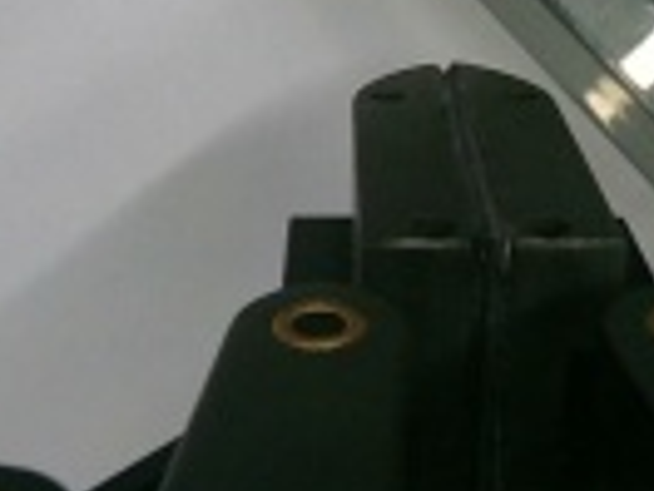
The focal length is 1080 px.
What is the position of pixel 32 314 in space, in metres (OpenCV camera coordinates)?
(-0.031, 0.007, 0.115)

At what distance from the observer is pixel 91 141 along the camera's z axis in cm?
11.9

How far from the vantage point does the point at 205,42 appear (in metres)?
0.121

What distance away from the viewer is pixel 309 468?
0.212 ft

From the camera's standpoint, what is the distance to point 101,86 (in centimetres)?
12.0

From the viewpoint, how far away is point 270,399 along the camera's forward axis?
2.79 inches

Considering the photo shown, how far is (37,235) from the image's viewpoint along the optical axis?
0.116m

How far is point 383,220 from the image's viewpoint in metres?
0.086

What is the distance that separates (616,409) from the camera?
7.4cm

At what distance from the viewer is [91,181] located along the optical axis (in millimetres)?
118

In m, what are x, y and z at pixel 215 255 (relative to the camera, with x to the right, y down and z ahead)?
(-0.012, 0.001, 0.117)
